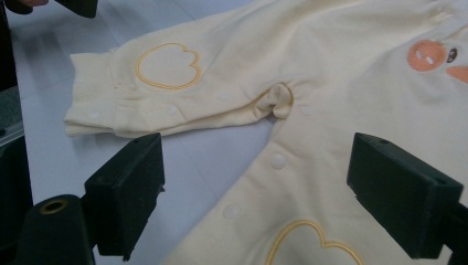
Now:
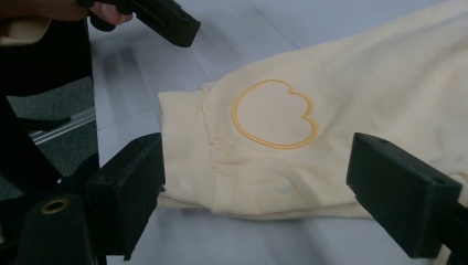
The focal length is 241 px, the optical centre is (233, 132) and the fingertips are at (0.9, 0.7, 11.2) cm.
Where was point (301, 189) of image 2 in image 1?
[184, 111]
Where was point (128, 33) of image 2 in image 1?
[49, 19]
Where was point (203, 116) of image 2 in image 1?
[109, 69]
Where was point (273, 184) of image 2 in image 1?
[163, 110]
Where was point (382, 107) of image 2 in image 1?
[244, 52]
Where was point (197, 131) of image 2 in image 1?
[103, 80]
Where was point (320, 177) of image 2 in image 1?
[197, 100]
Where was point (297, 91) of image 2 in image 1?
[189, 49]
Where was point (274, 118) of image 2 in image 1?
[169, 69]
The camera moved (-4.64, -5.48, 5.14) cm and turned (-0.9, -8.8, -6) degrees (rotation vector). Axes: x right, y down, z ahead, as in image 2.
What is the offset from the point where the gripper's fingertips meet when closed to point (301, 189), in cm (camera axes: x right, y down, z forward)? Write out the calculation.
Match in image 1: (184, 111)
Lens distortion: small
With the camera's turn undone = (184, 111) rotated by (0.9, 8.8, 6) degrees = (224, 105)
Disparity in y = 105 − 189 = -84 px
Pixels from centre = 105 − 132 = -27 px
Depth = (focal length × move down − pixels from centre × move ahead) / disparity = (241 × (-5.48) − (-27) × 5.14) / (-84) = (-1320.68 − (-138.78)) / (-84) = -1181.9 / (-84) = 14.1 cm
Right of the camera = (x − centre x) × depth / focal length = (301 − 233) × 14.1 / 241 = 4.0 cm
Down from the camera = (y − centre y) × depth / focal length = (189 − 132) × 14.1 / 241 = 3.3 cm
Offset = (right, down, depth) − fingertips = (4.0, 3.3, 14.1) − (0.9, 0.7, 11.2) = (3.1, 2.6, 2.9) cm
Is that point where the fingertips would close? no
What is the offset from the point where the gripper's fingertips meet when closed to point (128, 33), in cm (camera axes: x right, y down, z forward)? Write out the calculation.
Match in image 1: (49, 19)
Lens distortion: small
With the camera's turn undone = (49, 19) rotated by (0.9, 8.8, 6) degrees = (112, 10)
Disparity in y = 10 − 33 = -23 px
Pixels from centre = 10 − 132 = -122 px
Depth = (focal length × move down − pixels from centre × move ahead) / disparity = (241 × (-5.48) − (-122) × 5.14) / (-23) = (-1320.68 − (-627.08)) / (-23) = -693.6 / (-23) = 30.2 cm
Right of the camera = (x − centre x) × depth / focal length = (128 − 233) × 30.2 / 241 = -13.2 cm
Down from the camera = (y − centre y) × depth / focal length = (33 − 132) × 30.2 / 241 = -12.4 cm
Offset = (right, down, depth) − fingertips = (-13.2, -12.4, 30.2) − (0.9, 0.7, 11.2) = (-14.1, -13.1, 19.0) cm
Is that point where the fingertips would close? no
